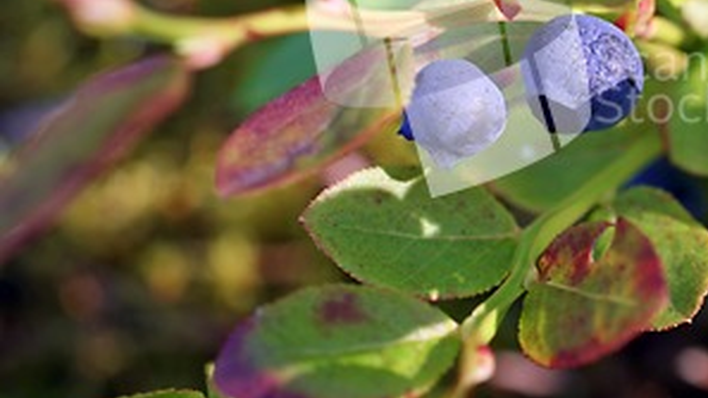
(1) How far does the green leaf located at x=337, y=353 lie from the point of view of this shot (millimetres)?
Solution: 130 millimetres
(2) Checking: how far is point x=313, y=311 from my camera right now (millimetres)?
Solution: 131 millimetres
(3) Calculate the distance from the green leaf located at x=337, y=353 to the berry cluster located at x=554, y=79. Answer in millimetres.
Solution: 21 millimetres
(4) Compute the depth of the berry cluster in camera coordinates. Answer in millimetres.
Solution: 130 millimetres
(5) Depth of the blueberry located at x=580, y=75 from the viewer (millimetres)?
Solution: 130 millimetres
